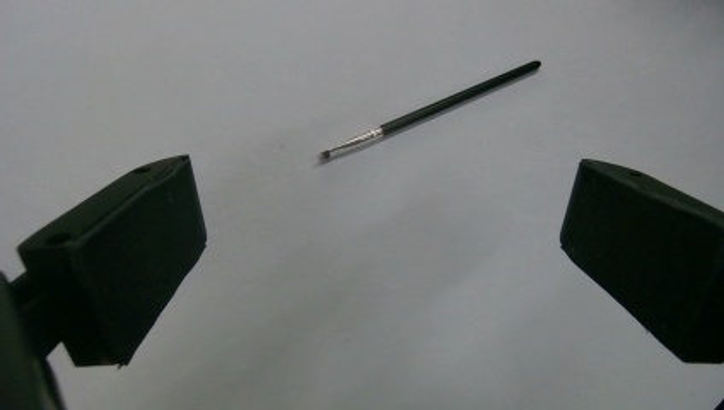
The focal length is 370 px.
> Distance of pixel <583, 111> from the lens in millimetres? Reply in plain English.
I'd estimate 212 mm.
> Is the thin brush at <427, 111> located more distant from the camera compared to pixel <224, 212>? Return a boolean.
True
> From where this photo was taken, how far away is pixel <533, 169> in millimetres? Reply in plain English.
Pixel <533, 169> sits about 192 mm away.
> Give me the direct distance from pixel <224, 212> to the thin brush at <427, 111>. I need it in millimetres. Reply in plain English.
Around 117 mm.
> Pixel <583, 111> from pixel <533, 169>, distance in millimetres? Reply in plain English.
Looks like 56 mm.
